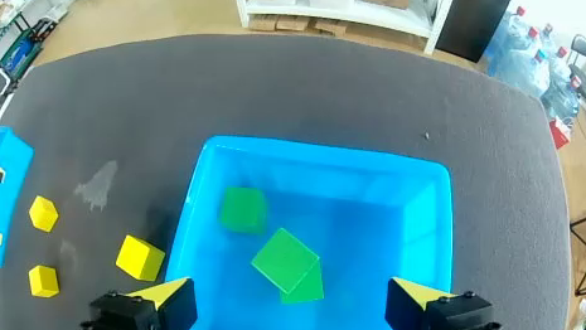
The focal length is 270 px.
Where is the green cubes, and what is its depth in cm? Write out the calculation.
Position in the image: (286, 258)
Opposite edges: (274, 286), (314, 252)
Size in the image = √((314 − 274)² + (286 − 252)²) = 52 px
Actual size ≈ 3.0 cm
Depth = focal length × actual size / size in the image = 270 × 3.0 / 52 = 15.6 cm
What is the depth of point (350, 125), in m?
0.257
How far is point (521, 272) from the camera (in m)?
0.192
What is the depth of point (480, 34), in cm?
103.6
